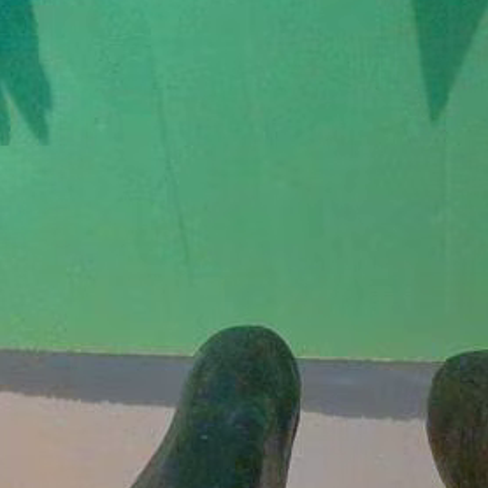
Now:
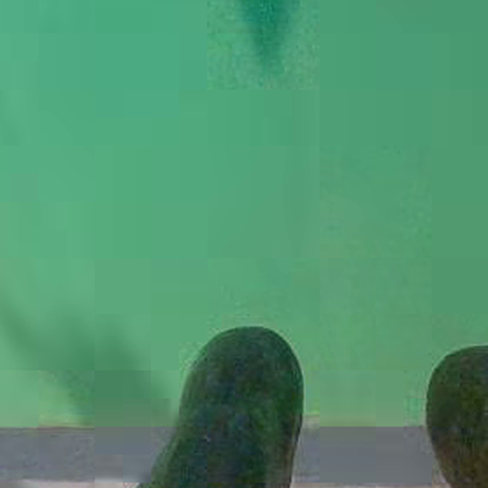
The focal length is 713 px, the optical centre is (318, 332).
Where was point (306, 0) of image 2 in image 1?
[461, 68]
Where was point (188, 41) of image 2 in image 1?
[378, 90]
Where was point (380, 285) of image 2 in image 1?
[486, 262]
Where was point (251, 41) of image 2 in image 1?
[420, 92]
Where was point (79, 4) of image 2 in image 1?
[309, 63]
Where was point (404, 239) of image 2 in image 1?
out of view
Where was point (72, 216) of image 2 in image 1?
[272, 206]
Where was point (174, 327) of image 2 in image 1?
[331, 291]
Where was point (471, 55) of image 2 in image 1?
out of view
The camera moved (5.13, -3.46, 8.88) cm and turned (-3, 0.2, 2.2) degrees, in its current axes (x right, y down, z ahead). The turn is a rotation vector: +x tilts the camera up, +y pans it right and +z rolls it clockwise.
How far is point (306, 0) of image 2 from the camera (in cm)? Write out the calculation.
Same point in image 1: (461, 68)
Lens distortion: small
With the camera's turn undone = (461, 68) rotated by (3, -0.2, -2.2) degrees = (450, 19)
Shift in x = 450 - 306 = 144 px
Pixels from centre = 450 - 318 = 132 px
Depth = (focal length * move right - pixels from centre * move ahead) / shift = (713 * 5.13 - 132 * 8.88) / 144 = (3657.69 - 1172.16) / 144 = 2485.53 / 144 = 17.3 cm
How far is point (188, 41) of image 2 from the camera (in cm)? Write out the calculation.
Same point in image 1: (378, 90)
Lens distortion: small
With the camera's turn undone = (378, 90) rotated by (3, -0.2, -2.2) degrees = (366, 46)
Shift in x = 366 - 188 = 178 px
Pixels from centre = 366 - 318 = 48 px
Depth = (focal length * move right - pixels from centre * move ahead) / shift = (713 * 5.13 - 48 * 8.88) / 178 = (3657.69 - 426.24) / 178 = 3231.45 / 178 = 18.2 cm
